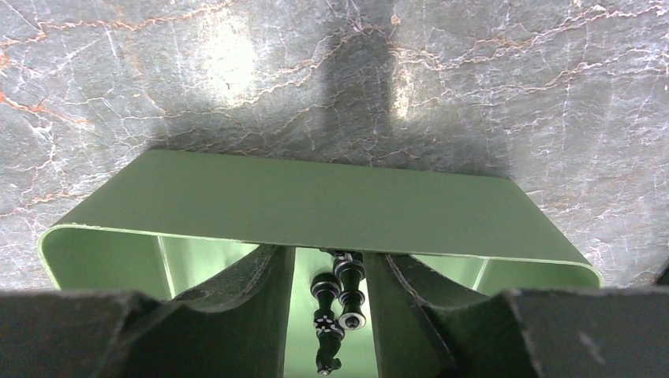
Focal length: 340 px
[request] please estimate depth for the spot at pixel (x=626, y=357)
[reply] 1.2 in
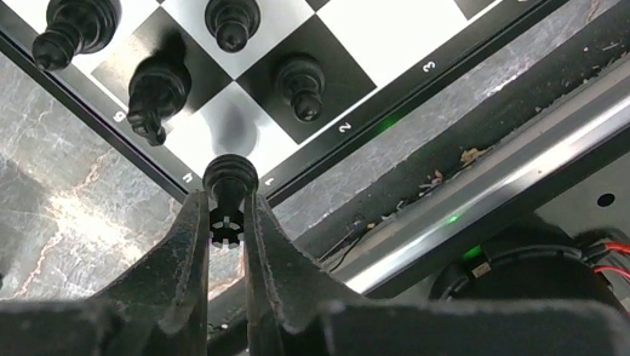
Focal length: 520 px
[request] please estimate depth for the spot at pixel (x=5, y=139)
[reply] 7.0 in
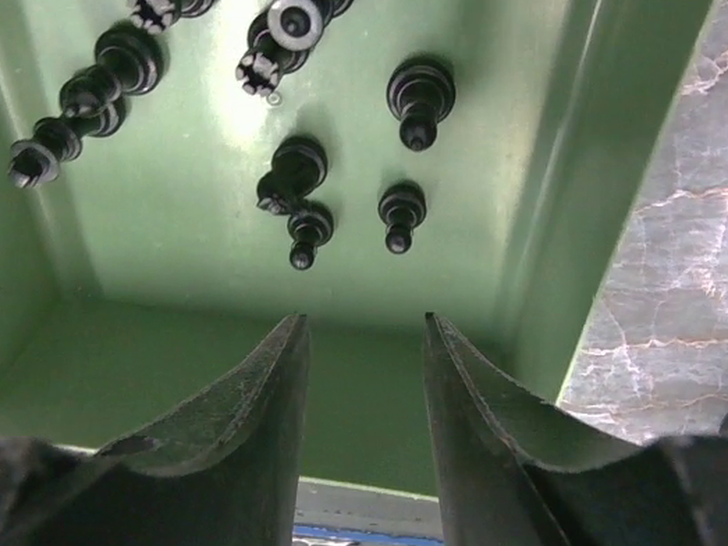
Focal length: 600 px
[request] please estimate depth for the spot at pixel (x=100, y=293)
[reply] 9.6 in
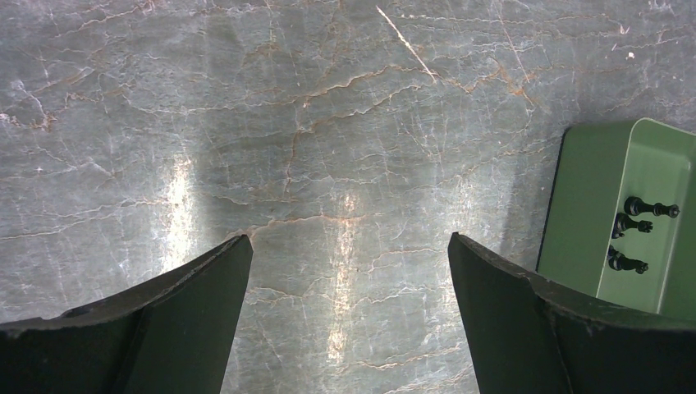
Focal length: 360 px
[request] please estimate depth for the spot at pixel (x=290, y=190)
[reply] 9.6 in
